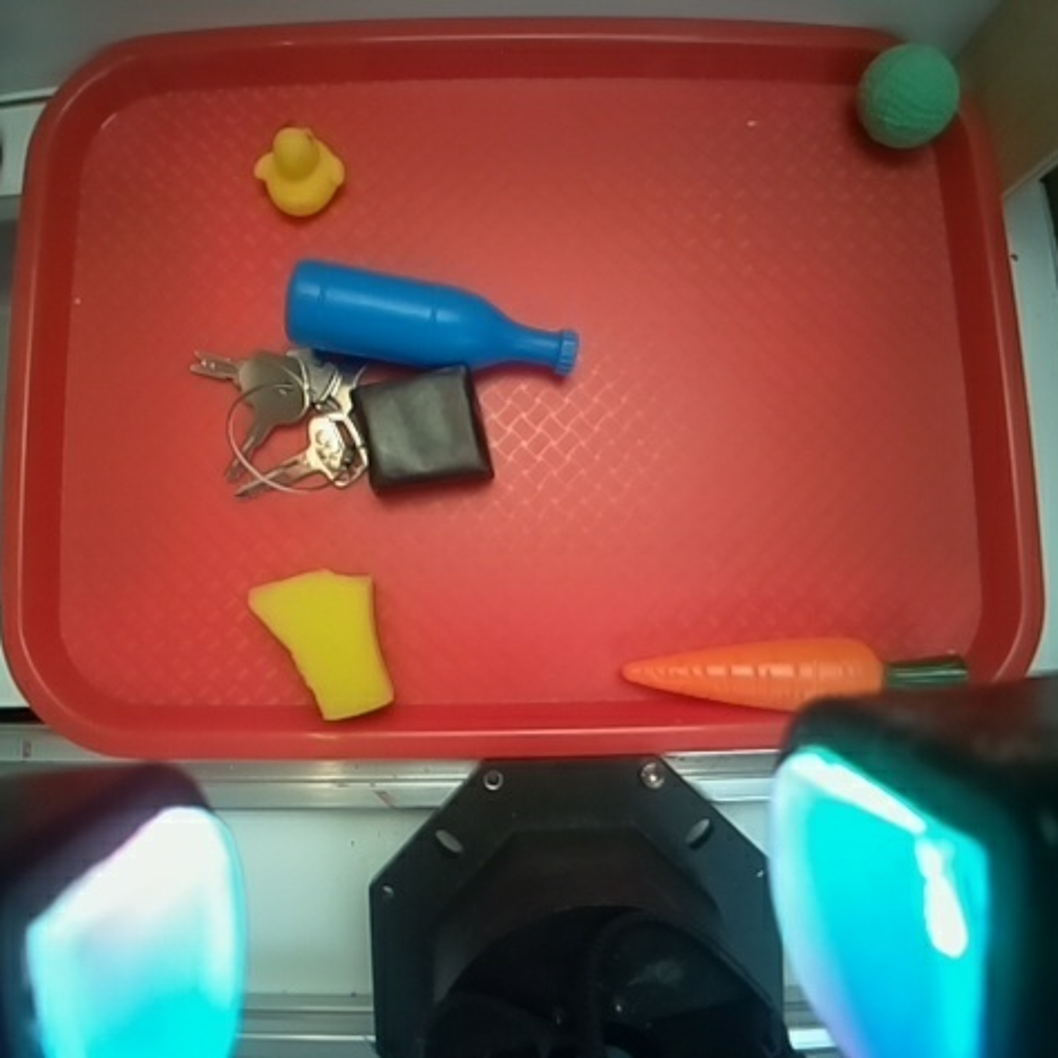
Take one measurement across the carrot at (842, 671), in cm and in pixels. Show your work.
True size ~ 13.1 cm
Edge pixels: (643, 685), (963, 664)
Apparent size = sqrt((963 - 643)**2 + (685 - 664)**2) = 321 px
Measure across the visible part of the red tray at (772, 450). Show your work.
True size ~ 42.1 cm
Edge pixels: (7, 390), (1023, 390)
Apparent size = 1023 - 7 = 1016 px
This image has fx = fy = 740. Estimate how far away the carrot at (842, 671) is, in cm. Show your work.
Distance from the camera = focal length * true size / apparent size = 740 * 13.1 / 321 = 30.2 cm
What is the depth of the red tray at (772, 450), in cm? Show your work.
Distance from the camera = focal length * true size / apparent size = 740 * 42.1 / 1016 = 30.7 cm
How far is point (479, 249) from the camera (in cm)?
31.3
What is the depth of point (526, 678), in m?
0.296
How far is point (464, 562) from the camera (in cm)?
30.0
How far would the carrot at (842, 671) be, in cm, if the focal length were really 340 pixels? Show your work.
Distance from the camera = focal length * true size / apparent size = 340 * 13.1 / 321 = 13.9 cm
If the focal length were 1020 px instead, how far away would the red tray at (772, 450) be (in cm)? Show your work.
Distance from the camera = focal length * true size / apparent size = 1020 * 42.1 / 1016 = 42.3 cm
